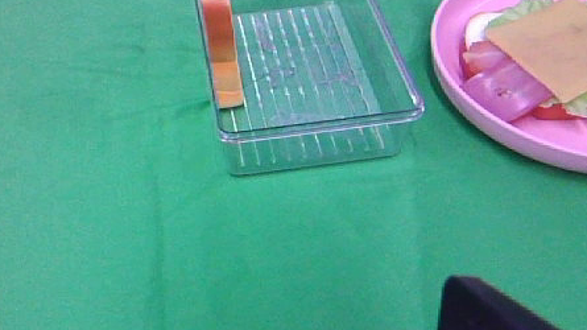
If you guide a person facing the camera toward the cheese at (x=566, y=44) by clock directions, with 12 straight ahead, is it closer to 3 o'clock or 9 o'clock?
9 o'clock.
To back away from the cheese, should the gripper move toward the left or right side of the image?
Left.
